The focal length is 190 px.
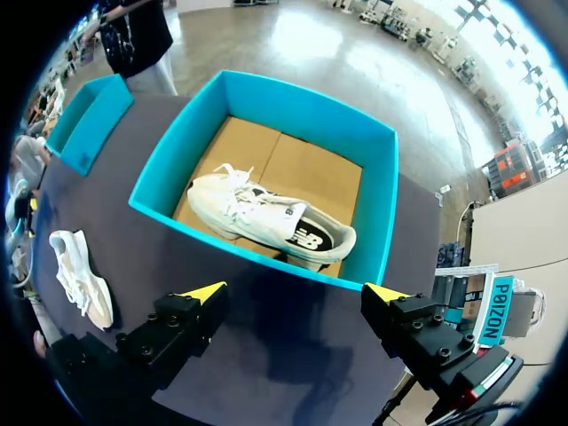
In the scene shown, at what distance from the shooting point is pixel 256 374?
0.278m

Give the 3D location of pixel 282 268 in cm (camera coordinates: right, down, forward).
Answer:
(-1.6, 5.7, 20.8)

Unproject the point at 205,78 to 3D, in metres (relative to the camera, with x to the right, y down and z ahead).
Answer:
(-0.922, -1.414, 1.328)

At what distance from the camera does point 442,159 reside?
1.734 meters

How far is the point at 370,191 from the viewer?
0.350 meters

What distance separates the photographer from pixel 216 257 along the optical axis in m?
0.323

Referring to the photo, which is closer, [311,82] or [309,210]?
[309,210]

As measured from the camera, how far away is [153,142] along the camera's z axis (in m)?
0.342

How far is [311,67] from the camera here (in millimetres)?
1629

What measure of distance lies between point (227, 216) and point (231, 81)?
27.5cm

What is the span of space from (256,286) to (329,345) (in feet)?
0.660

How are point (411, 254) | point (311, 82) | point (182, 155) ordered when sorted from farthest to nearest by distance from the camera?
point (311, 82)
point (411, 254)
point (182, 155)

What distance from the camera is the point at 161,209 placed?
0.269 m

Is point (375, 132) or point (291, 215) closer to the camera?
point (291, 215)

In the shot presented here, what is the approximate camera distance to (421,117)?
184.5 centimetres

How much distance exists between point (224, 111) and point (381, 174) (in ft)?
1.202

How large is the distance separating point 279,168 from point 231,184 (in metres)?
0.147

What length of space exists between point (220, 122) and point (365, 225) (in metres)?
0.383

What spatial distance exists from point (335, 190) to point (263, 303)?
0.899ft

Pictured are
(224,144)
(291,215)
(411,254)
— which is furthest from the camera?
(411,254)

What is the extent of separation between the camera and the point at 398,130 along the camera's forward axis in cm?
163.4

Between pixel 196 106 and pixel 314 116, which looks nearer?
pixel 196 106

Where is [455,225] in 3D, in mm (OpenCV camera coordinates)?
(1802, 87, 1547)
